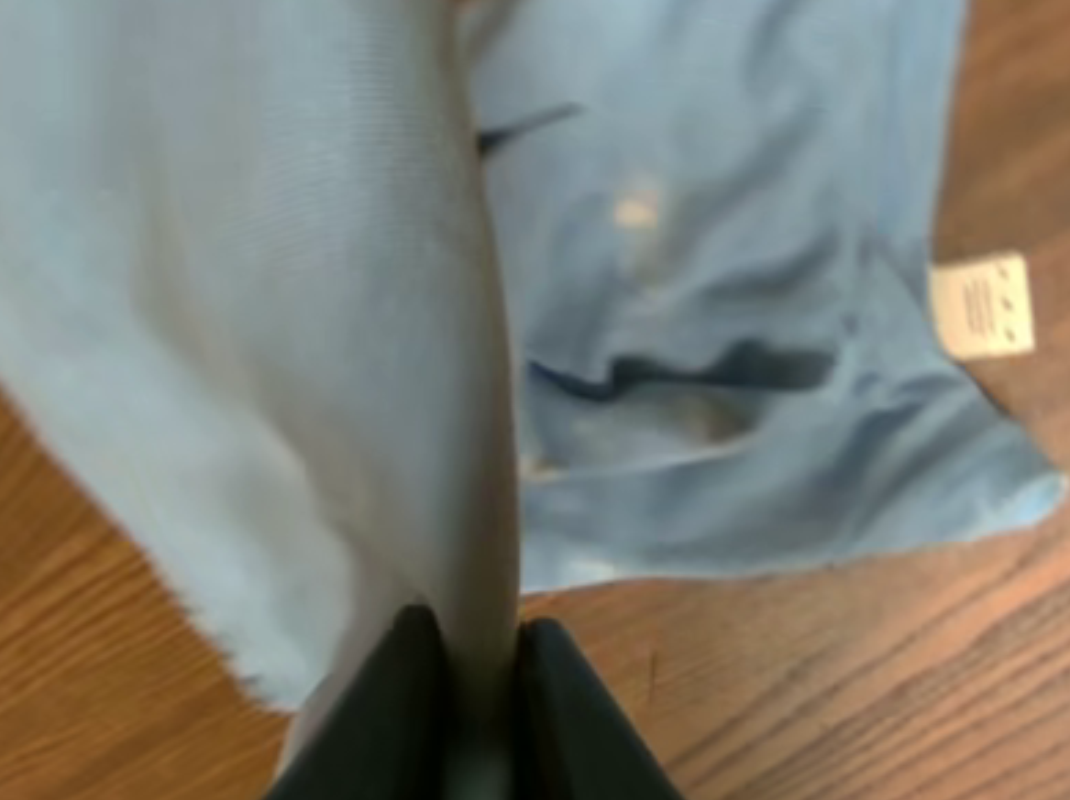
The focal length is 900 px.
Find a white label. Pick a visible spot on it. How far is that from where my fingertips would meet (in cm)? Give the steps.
Where the fingertips would meet: pixel (475, 651), depth ≈ 9.5 cm
White label: pixel (980, 290), depth ≈ 23.1 cm
Ahead = object depth - fingertip depth = 23.1 - 9.5 = 13.6 cm
Right of the fingertips ≈ 13.0 cm
Down from the fingertips ≈ -4.5 cm
Straight-line distance = √(ahead² + right² + down²) = √(13.6² + 13.0² + (-4.5)²) = 19.3 cm
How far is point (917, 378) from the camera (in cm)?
23.3
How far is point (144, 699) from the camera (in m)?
0.33
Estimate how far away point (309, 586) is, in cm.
29.0
